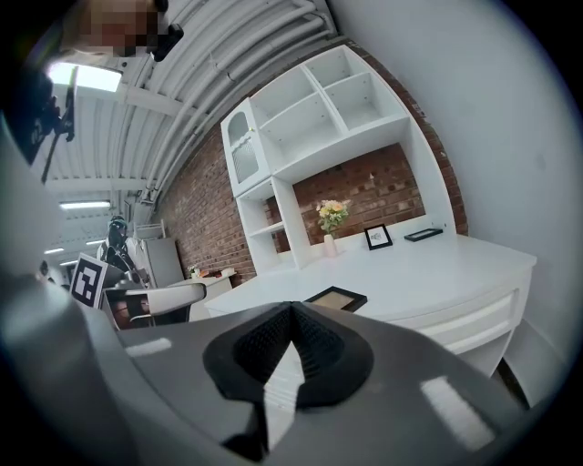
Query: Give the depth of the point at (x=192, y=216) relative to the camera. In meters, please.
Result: It's about 1.608 meters away.
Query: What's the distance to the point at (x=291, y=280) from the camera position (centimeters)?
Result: That's 53.1 centimeters.
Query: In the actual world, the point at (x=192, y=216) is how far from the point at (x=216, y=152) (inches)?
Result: About 35.1 inches.
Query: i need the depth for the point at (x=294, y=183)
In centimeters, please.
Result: Close to 85.5 centimeters.
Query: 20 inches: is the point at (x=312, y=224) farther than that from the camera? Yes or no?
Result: yes
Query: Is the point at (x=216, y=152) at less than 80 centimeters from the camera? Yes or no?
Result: no
